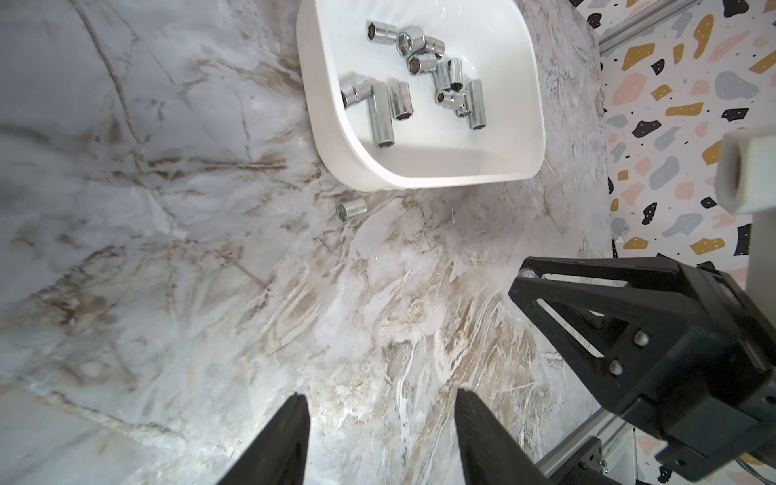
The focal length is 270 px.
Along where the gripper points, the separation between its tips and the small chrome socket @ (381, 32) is 229 millimeters.
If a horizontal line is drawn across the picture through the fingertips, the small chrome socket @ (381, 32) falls above it.
